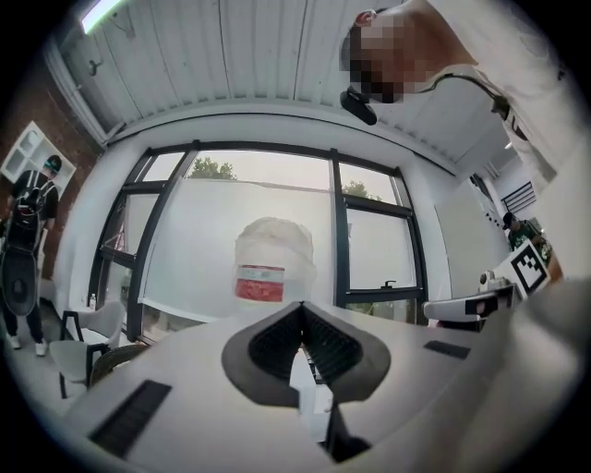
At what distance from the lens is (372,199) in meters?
1.393

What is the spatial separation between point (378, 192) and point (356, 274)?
101.9cm

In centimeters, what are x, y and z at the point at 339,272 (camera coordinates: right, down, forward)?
(29.7, 27.4, 96.5)

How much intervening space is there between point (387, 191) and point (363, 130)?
0.762 m

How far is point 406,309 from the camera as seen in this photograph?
106.7 centimetres

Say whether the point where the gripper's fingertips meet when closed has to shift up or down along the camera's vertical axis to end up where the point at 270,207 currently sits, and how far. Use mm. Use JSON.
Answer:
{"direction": "up", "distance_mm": 293}

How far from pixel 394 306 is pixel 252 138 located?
7.433 ft

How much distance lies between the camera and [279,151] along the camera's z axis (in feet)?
4.606

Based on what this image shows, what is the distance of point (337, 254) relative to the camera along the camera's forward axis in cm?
101.0

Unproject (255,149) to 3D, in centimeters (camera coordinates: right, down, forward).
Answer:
(-48.5, -97.4, 139.6)

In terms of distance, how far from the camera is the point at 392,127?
1238 mm

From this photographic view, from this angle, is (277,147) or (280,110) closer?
(280,110)

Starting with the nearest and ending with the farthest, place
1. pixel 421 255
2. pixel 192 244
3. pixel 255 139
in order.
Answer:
pixel 192 244, pixel 421 255, pixel 255 139

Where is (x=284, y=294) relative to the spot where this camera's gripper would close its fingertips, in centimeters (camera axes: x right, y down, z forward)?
(-4.6, 11.4, 26.5)

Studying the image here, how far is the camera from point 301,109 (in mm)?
1107

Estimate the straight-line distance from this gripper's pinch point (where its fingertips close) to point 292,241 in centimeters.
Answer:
31.4

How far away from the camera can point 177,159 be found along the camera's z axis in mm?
1304

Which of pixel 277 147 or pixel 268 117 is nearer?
pixel 268 117

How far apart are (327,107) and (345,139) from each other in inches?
15.98

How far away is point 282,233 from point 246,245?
0.116 meters

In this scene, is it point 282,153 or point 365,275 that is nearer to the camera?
point 365,275

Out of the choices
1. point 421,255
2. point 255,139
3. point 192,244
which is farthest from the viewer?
point 255,139

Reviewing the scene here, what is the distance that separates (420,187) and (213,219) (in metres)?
2.104

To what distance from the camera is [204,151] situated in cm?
136.9

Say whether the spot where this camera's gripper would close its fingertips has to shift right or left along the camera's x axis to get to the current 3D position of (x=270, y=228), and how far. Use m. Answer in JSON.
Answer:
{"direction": "left", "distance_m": 0.091}

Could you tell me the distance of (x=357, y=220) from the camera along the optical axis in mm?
1198

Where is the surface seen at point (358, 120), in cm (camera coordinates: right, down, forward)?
(62.8, -119.3, 114.0)
